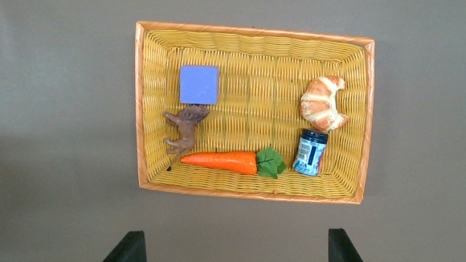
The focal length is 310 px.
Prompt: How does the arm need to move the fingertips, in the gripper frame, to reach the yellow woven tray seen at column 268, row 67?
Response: Right by 33 mm, then up by 110 mm, then forward by 418 mm

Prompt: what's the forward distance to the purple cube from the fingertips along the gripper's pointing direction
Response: Around 357 mm

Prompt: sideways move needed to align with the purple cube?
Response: Left by 84 mm

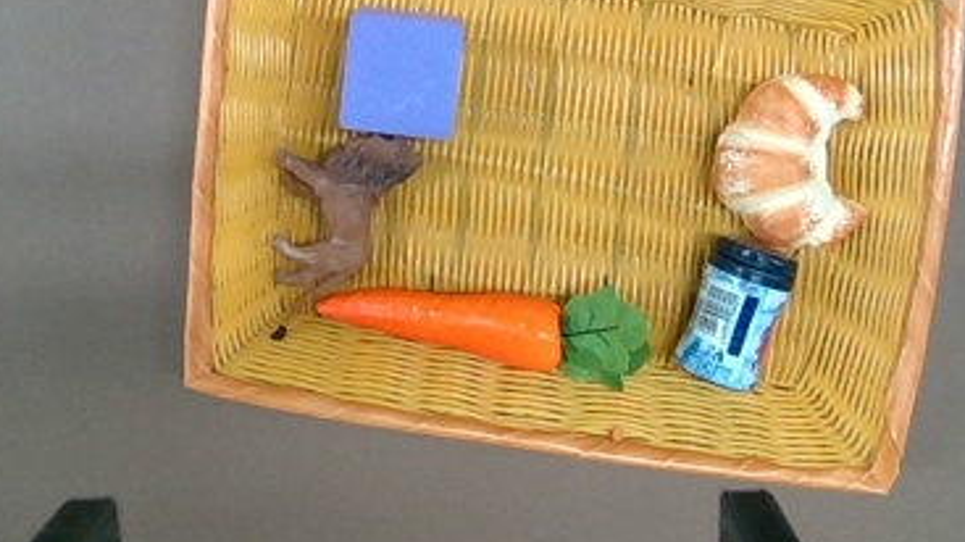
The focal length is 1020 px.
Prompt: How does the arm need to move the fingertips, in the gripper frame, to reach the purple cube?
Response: Left by 33 mm, then up by 46 mm, then forward by 370 mm

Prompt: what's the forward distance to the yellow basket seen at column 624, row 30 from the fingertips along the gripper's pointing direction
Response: Around 429 mm

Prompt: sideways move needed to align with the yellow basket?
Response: Right by 90 mm

